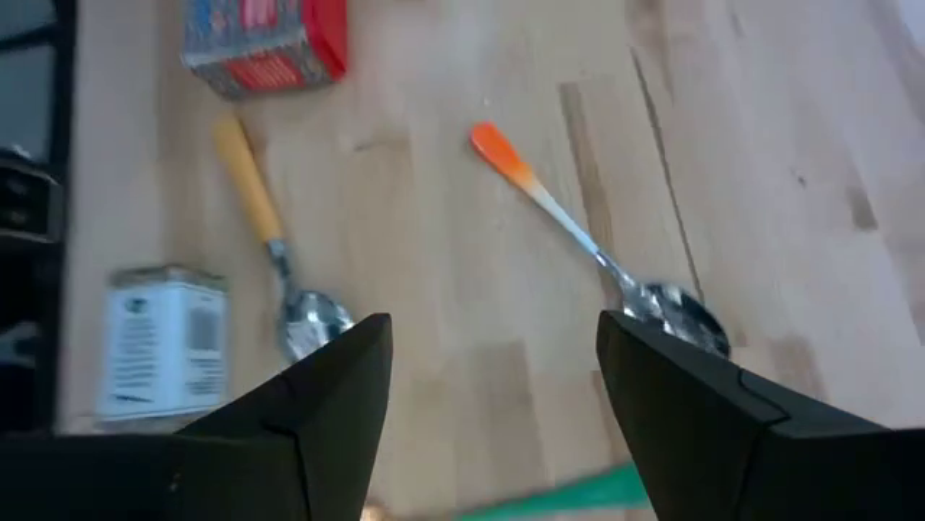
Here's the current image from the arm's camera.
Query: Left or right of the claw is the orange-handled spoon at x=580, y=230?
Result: Right.
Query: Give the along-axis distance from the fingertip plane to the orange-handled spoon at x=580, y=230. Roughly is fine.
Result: 14 centimetres.
